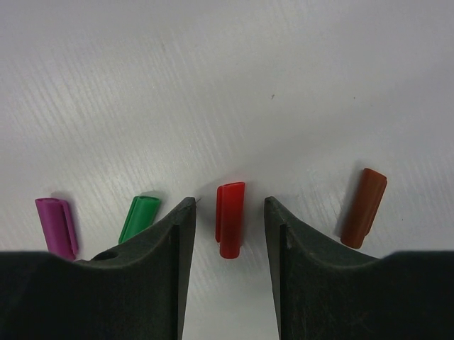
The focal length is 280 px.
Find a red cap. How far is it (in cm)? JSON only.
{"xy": [229, 221], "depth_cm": 14.7}
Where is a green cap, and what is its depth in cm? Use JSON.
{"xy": [140, 218], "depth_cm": 14.8}
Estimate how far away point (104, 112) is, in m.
0.147
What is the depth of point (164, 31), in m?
0.138
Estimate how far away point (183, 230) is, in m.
0.108
